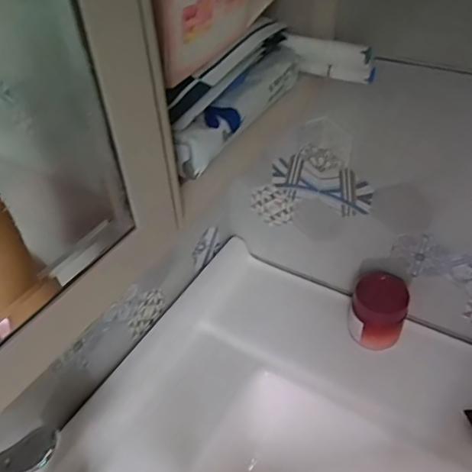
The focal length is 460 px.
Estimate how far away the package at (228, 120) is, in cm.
32.7
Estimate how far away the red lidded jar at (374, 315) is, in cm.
53.4
